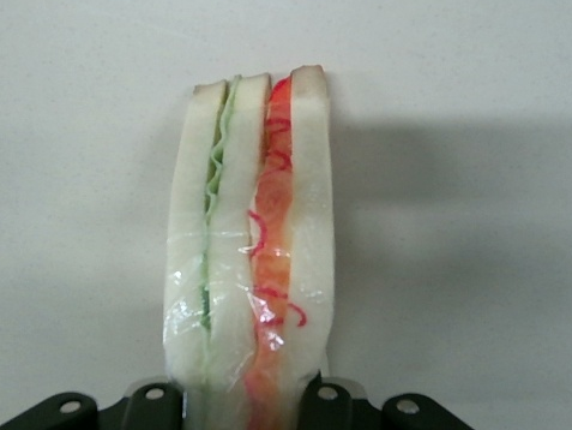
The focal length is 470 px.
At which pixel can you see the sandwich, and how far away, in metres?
(248, 261), 0.123 metres

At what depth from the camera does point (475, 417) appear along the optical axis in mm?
212

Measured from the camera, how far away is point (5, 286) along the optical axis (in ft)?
0.662

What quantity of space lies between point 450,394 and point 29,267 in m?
0.192

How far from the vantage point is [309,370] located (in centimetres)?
11.7

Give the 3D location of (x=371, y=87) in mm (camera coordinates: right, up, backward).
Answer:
(31, 46, -168)

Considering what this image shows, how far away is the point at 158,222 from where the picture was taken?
0.189 metres

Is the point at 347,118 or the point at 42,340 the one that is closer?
the point at 347,118

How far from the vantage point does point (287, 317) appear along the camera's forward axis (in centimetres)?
11.8

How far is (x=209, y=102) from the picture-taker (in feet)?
0.507

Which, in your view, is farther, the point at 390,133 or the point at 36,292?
the point at 36,292

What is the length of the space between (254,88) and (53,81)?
0.257 ft

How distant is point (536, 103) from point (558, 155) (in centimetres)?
2.2

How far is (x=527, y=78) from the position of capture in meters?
0.165

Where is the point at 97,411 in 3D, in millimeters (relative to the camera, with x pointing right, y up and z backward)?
(-47, -49, -116)

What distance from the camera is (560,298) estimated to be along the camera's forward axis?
0.192 metres

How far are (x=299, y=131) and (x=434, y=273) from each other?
3.53 inches

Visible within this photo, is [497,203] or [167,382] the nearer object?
[167,382]
